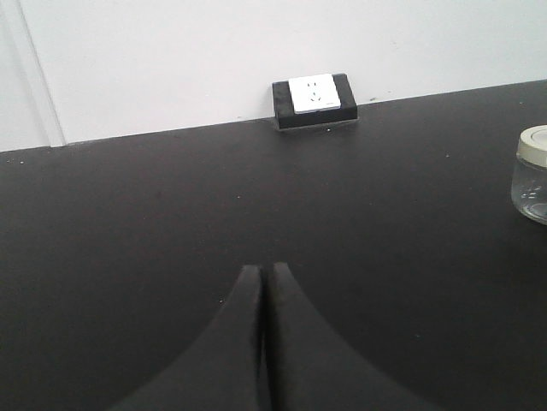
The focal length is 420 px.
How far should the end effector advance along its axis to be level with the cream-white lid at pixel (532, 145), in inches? 10.8 inches
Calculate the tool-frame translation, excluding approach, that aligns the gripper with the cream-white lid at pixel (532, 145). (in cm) Right: 25.2 centimetres; down: 3.9 centimetres
